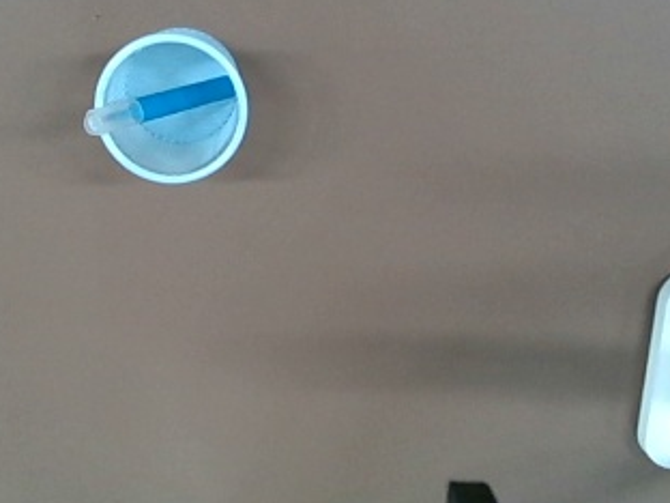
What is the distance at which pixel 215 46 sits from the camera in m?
0.527

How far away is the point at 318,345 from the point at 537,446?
203 millimetres

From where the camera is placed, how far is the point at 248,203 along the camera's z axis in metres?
0.607

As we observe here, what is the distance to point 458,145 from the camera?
0.609m

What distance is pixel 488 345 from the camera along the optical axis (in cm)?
66.6

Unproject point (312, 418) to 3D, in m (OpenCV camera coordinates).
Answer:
(-0.019, 0.132, 0.673)

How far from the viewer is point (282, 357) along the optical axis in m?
0.652

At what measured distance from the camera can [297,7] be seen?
0.563 m

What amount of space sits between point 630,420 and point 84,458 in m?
0.442

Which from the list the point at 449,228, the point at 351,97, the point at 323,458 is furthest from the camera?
the point at 323,458

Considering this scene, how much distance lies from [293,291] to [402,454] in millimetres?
170

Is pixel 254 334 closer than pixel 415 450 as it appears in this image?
Yes

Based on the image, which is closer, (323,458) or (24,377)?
(24,377)

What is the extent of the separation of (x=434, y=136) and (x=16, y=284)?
12.98 inches

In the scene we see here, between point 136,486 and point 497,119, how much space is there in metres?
0.407

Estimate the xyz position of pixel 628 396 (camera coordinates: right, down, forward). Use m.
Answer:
(0.234, 0.115, 0.695)

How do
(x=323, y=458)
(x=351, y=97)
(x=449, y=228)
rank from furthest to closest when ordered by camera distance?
(x=323, y=458) → (x=449, y=228) → (x=351, y=97)

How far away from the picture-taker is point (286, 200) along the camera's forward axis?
61.0cm

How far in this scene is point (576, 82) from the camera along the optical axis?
0.602 meters

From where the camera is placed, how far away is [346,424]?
2.225ft

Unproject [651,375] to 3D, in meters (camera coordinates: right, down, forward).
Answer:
(0.247, 0.096, 0.681)

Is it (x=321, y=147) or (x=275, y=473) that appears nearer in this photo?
(x=321, y=147)
